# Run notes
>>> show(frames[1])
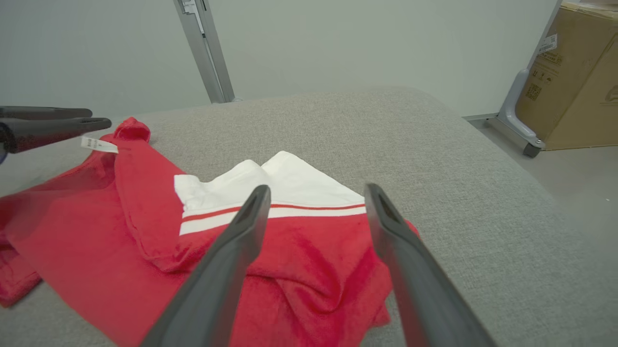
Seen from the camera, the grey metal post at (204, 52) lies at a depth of 0.570 meters.
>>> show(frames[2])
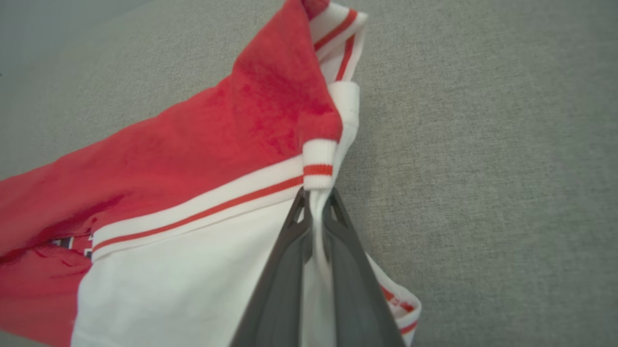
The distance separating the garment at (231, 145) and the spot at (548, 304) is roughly 0.165 meters.
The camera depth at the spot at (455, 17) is 0.149 meters.
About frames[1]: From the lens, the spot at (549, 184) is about 0.718 meters away.
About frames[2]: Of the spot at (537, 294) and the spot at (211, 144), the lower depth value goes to the spot at (537, 294).
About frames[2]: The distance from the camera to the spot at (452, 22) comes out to 0.147 meters.
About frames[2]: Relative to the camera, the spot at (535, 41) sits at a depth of 0.131 meters.
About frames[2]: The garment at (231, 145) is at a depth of 0.137 meters.
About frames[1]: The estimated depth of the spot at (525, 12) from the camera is 0.636 meters.
